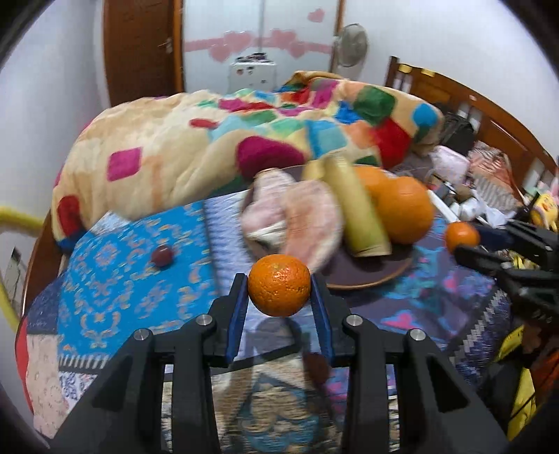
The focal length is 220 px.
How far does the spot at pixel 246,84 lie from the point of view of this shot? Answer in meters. 1.36 m
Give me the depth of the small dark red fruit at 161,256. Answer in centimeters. 18 cm
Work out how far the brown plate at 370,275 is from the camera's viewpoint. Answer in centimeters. 17 cm
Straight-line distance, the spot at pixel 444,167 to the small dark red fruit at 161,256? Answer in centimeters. 103 cm
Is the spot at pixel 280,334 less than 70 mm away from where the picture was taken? nope
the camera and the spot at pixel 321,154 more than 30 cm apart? yep
